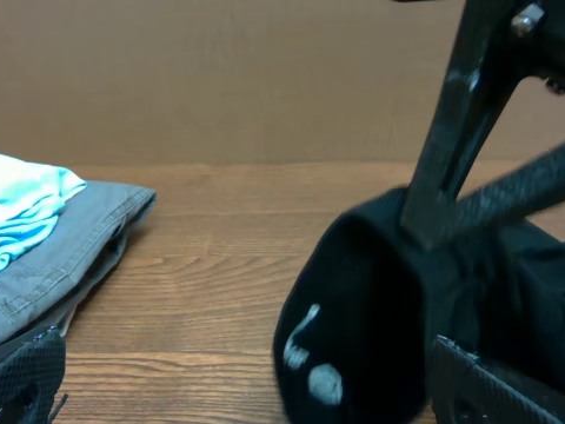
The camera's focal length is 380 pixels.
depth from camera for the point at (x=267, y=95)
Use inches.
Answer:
It's about 22.0 inches away.
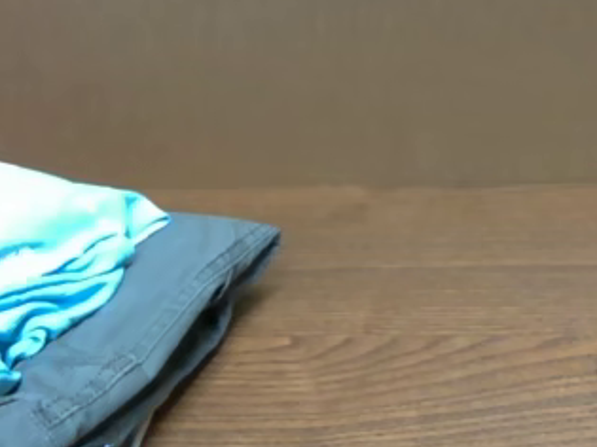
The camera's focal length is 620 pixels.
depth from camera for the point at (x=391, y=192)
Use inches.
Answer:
It's about 23.7 inches away.
